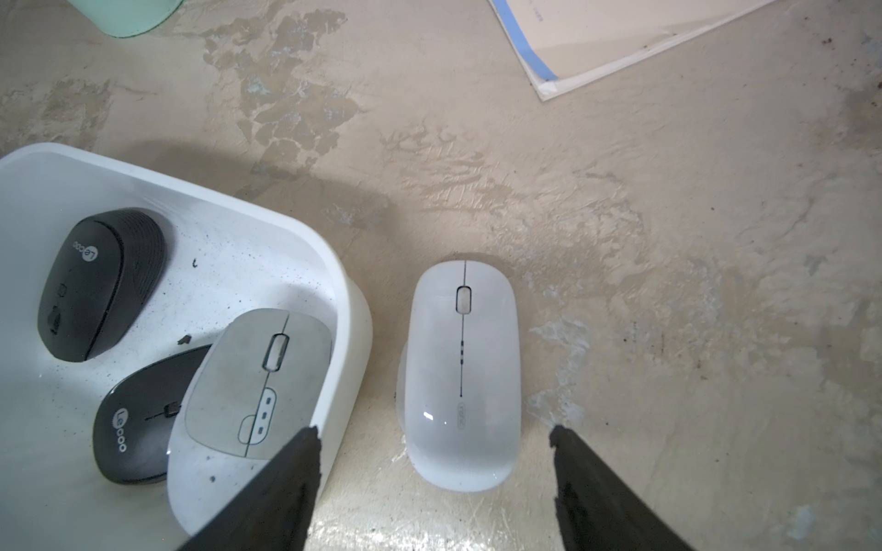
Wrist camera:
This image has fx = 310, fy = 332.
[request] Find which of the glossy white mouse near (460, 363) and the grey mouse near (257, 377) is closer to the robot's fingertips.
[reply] The glossy white mouse
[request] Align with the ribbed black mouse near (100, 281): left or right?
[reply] Left
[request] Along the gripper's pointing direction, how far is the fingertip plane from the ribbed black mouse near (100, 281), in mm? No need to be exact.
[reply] 103mm
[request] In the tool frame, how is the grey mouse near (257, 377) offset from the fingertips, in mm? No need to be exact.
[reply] Left 89mm, down 24mm, forward 52mm
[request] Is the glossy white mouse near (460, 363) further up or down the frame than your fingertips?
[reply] Up
